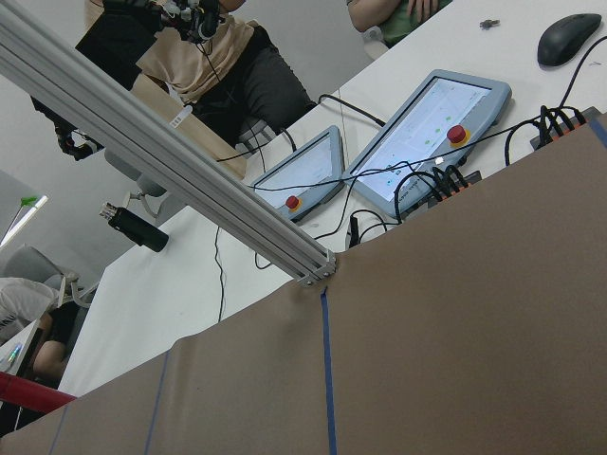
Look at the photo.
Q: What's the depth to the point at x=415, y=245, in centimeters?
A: 58.3cm
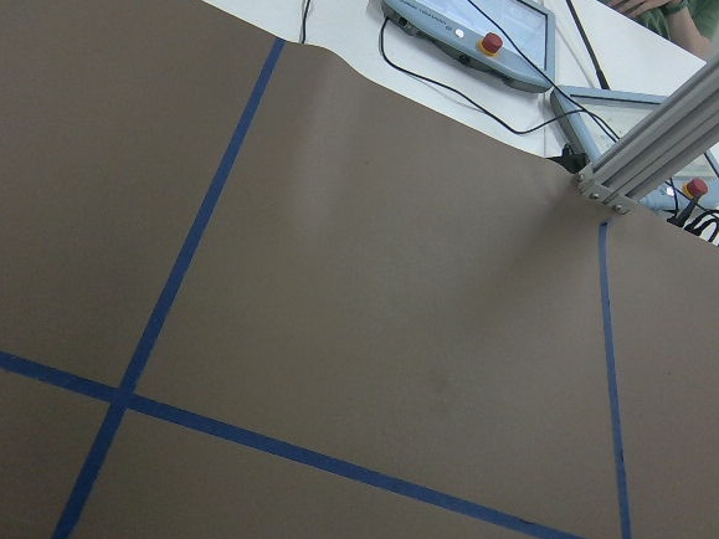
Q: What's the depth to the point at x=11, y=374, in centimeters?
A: 34.6cm
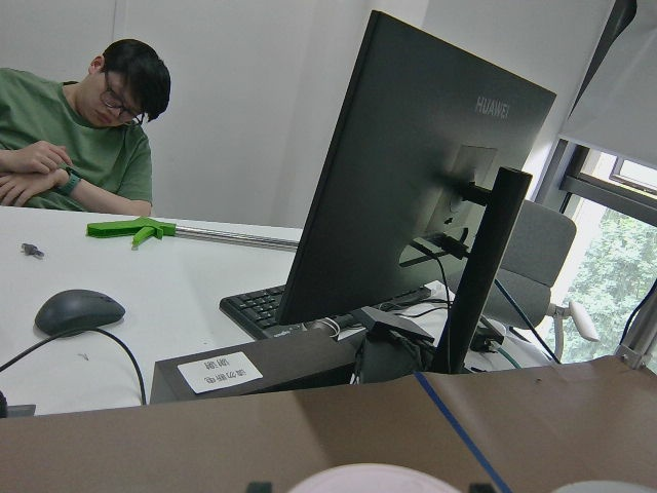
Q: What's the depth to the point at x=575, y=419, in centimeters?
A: 53.1cm
